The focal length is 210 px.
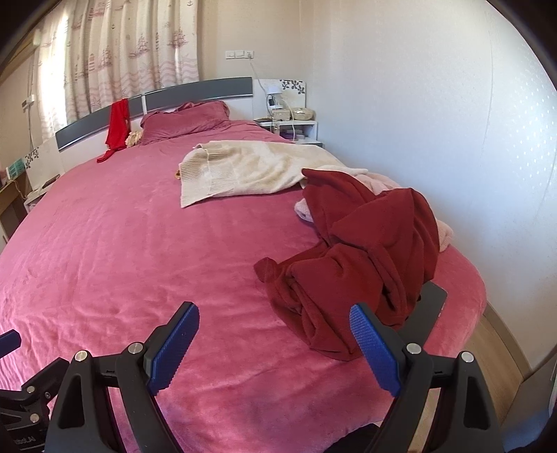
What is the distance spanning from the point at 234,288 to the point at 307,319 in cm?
12.0

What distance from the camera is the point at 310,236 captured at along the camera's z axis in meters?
0.396

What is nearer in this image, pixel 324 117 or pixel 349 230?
pixel 349 230

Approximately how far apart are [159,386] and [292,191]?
51.5 centimetres

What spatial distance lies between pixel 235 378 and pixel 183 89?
6.214 feet

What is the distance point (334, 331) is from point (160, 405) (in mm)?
237

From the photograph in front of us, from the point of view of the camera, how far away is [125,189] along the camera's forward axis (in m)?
0.598

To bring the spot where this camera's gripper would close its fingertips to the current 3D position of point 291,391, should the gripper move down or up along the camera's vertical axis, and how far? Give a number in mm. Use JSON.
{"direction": "down", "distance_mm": 133}

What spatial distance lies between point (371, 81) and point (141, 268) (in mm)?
1495

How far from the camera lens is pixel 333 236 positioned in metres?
0.330

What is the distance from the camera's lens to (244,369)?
22.3cm

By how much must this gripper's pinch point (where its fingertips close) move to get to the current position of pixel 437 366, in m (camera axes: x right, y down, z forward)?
(0.063, 0.012, -0.074)

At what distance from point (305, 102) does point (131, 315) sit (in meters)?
2.118

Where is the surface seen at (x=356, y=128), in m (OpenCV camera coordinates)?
(0.573, -0.797, 1.274)

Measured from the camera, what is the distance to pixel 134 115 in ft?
4.057

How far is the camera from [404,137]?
36.45 inches

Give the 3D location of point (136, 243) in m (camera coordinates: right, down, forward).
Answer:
(-0.292, 0.003, 0.385)

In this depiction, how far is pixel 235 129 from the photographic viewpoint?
1253 mm

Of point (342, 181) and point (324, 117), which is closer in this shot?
point (342, 181)

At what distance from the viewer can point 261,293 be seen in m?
0.307

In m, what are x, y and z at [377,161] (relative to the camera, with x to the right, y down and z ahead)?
(0.661, -0.515, 1.195)

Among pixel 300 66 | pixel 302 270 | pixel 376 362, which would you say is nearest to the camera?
pixel 376 362

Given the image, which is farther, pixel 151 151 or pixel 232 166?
pixel 151 151

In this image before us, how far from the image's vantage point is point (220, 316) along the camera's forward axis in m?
0.280

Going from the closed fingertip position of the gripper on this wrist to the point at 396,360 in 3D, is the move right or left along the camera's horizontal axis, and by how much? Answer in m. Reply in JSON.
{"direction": "right", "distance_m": 0.044}

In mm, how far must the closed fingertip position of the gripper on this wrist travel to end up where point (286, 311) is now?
156

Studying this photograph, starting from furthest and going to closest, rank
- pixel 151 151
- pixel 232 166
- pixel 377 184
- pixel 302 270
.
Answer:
pixel 151 151, pixel 232 166, pixel 377 184, pixel 302 270
